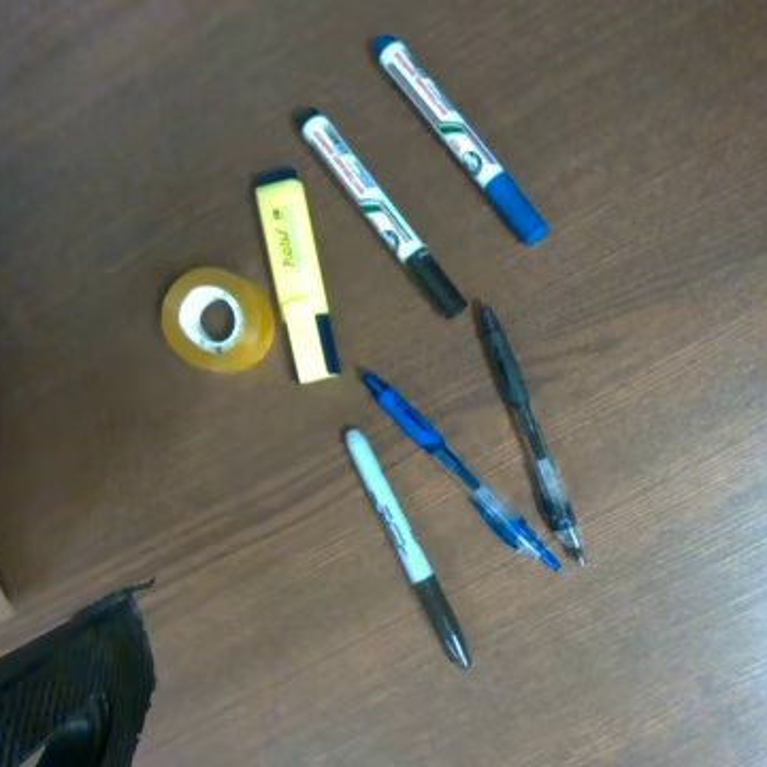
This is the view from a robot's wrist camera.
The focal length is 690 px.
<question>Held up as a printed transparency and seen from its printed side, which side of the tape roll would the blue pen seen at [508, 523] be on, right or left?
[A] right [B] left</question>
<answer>A</answer>
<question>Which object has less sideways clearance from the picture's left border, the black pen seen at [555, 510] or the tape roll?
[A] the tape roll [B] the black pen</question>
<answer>A</answer>
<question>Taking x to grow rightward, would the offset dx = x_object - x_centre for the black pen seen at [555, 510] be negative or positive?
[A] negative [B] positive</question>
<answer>B</answer>
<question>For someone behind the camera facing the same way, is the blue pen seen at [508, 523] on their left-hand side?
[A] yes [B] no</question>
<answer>B</answer>
